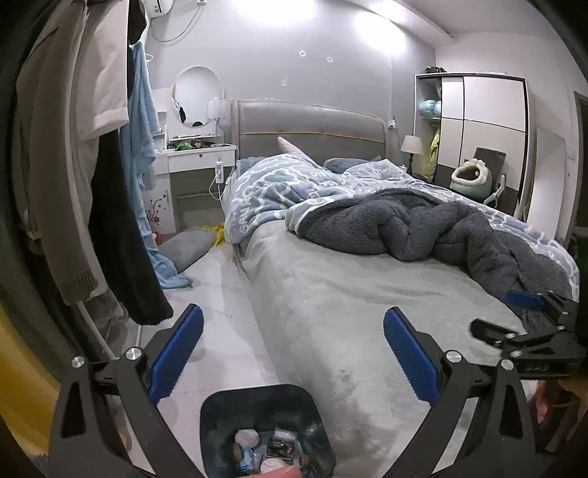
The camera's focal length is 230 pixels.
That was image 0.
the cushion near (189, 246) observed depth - 1.35 meters
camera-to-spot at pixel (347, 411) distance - 0.25 meters
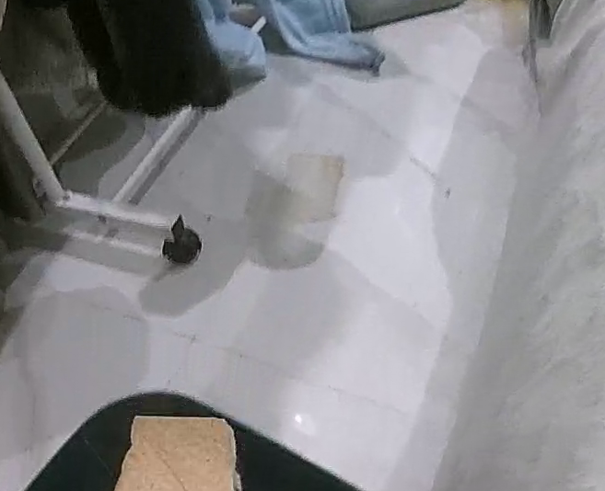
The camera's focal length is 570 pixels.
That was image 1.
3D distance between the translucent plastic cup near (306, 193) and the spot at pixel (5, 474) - 0.55 meters
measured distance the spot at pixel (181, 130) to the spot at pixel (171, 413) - 0.70 meters
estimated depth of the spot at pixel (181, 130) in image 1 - 0.93 meters
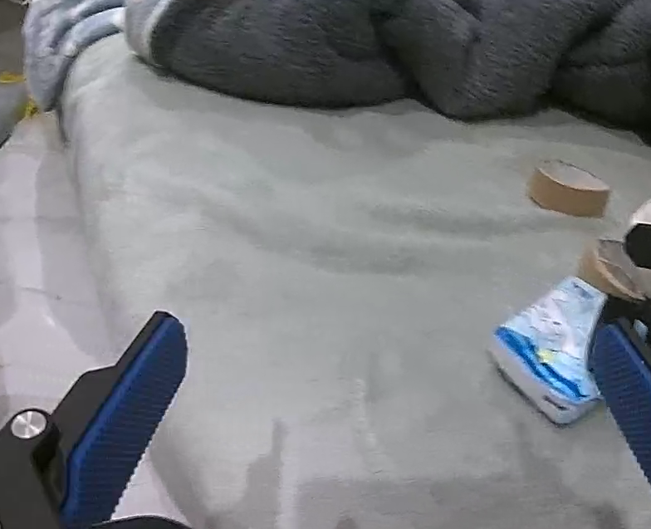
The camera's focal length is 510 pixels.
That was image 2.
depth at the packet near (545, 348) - 0.22 meters
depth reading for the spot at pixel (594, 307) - 0.24 meters
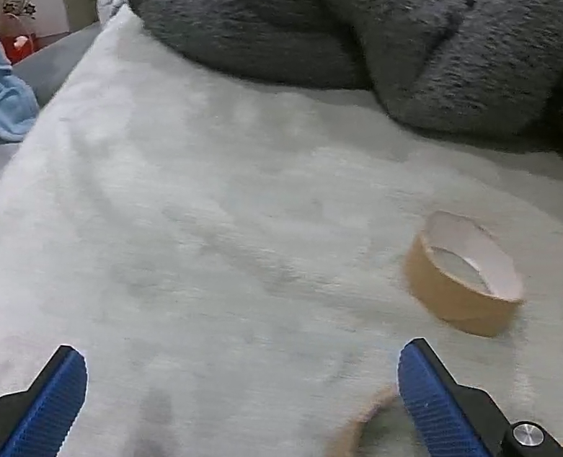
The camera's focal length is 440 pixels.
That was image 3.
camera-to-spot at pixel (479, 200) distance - 0.22 meters
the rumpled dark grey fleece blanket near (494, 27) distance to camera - 0.22 meters
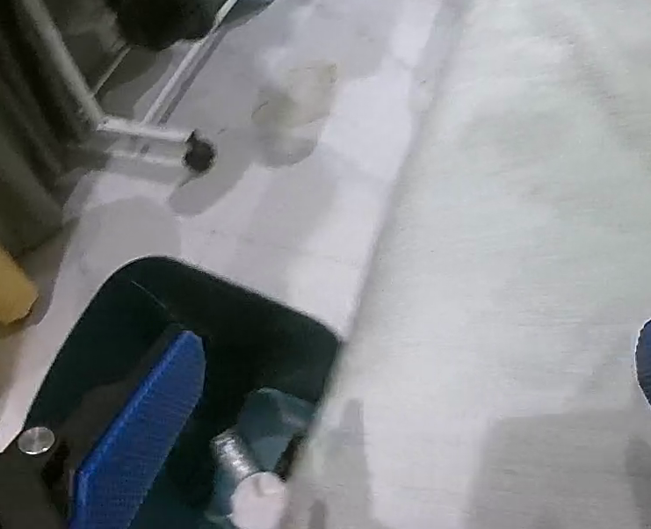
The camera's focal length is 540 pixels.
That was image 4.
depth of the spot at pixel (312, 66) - 0.91 meters
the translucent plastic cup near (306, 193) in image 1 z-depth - 0.81 meters
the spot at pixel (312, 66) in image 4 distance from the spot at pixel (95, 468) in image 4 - 0.91 meters
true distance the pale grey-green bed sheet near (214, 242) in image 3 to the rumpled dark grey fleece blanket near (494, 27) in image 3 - 0.20 meters
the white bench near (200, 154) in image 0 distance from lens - 1.38 meters
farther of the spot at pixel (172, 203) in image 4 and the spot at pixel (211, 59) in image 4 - the spot at pixel (211, 59) in image 4
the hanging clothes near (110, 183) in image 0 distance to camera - 0.36 meters
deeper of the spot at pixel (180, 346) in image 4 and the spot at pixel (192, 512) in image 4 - the spot at pixel (192, 512) in image 4
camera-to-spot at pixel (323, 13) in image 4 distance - 0.98 meters
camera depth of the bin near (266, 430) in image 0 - 0.47 meters
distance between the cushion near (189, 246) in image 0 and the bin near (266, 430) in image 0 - 1.17 meters
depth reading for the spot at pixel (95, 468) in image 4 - 0.08 meters
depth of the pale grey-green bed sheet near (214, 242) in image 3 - 0.20 meters
